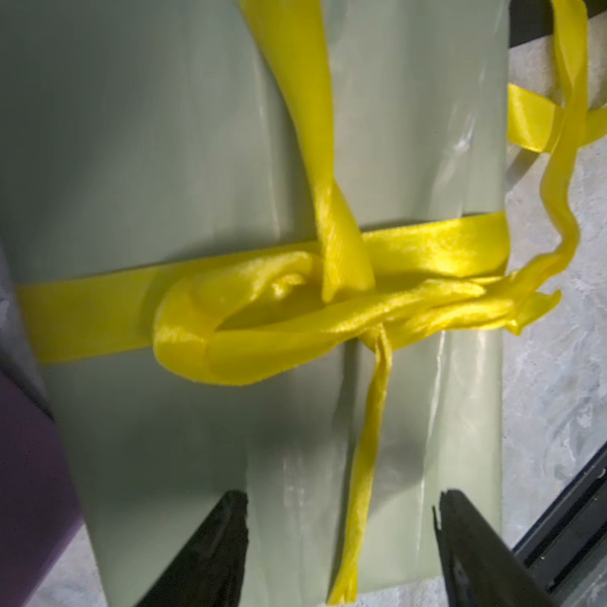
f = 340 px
the yellow ribbon at pixel x=239, y=317 alignment move from the gripper axis (inches; positive means right and down) = (-1.0, -1.9)
